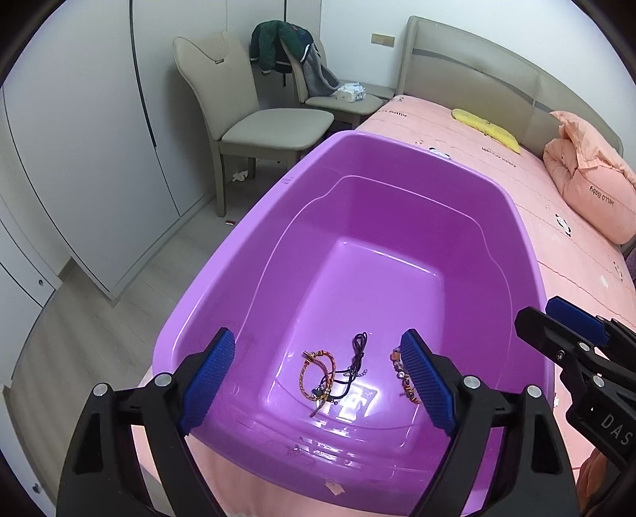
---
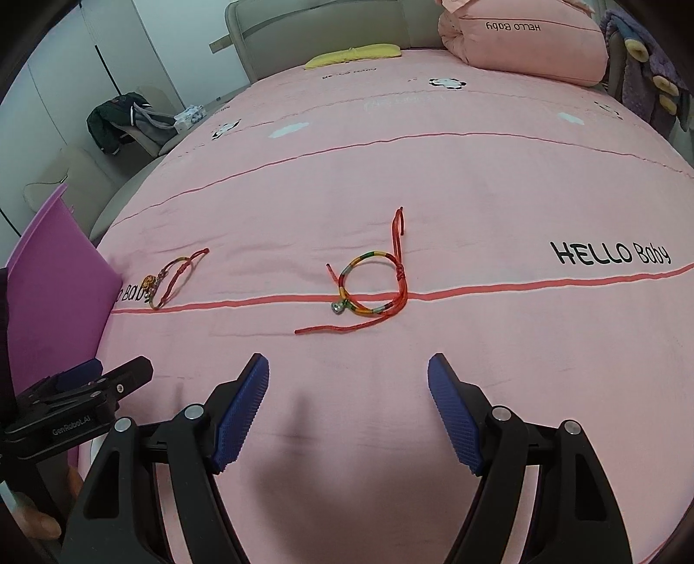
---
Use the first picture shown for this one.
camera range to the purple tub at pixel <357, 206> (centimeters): 36.6
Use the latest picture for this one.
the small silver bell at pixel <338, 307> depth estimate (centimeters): 18.3
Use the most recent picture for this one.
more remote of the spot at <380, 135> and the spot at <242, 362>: spot at <380, 135>
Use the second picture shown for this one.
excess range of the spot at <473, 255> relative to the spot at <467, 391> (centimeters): 9.9
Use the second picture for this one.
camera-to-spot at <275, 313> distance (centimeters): 19.2
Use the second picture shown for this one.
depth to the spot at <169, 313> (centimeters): 22.1
